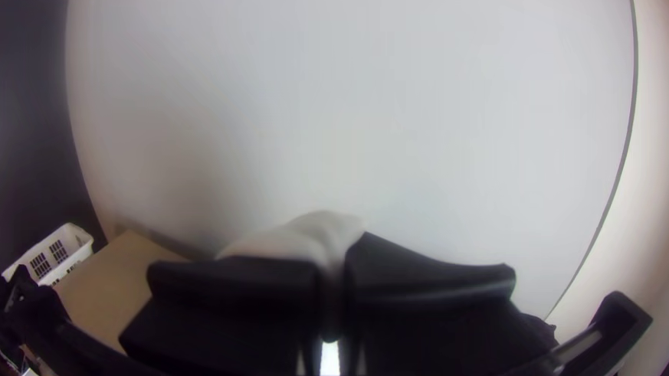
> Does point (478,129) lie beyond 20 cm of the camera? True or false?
true
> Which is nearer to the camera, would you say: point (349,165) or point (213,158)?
point (349,165)
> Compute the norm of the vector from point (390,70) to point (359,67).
approx. 5.9 cm
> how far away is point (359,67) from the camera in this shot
approx. 45.2 cm
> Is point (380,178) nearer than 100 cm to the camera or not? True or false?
true
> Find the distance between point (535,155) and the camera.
approx. 42.6 cm
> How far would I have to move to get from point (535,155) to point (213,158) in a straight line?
approx. 76.0 cm
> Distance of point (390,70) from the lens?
approx. 44.1 cm
